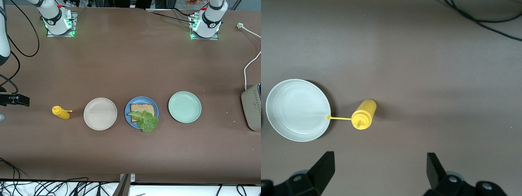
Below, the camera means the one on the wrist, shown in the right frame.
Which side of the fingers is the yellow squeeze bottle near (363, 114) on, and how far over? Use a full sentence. The side-to-side move that centers the gripper on the yellow squeeze bottle near (363, 114) is 5.2 cm left.
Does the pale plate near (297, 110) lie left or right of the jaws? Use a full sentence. From the hand's current position, the pale plate near (297, 110) is to the left.
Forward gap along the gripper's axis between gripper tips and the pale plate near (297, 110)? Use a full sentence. Ignoring sideways offset, the pale plate near (297, 110) is ahead of the fingertips along the gripper's axis by 33.8 cm.
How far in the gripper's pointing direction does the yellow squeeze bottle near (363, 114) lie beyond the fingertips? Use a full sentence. The remaining forward travel before the fingers are even with the yellow squeeze bottle near (363, 114) is 19.9 cm.
